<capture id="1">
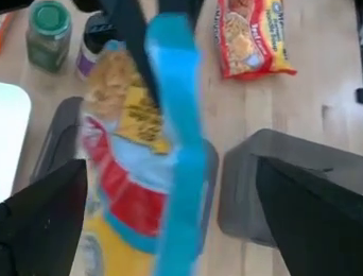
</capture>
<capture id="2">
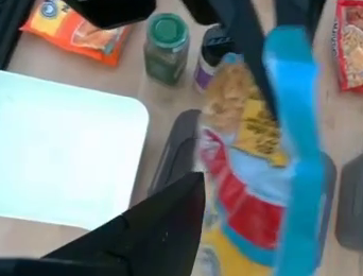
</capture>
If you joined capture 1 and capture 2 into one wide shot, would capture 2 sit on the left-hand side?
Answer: Yes
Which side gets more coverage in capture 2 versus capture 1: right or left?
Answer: Left
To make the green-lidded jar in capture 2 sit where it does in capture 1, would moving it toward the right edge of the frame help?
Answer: No
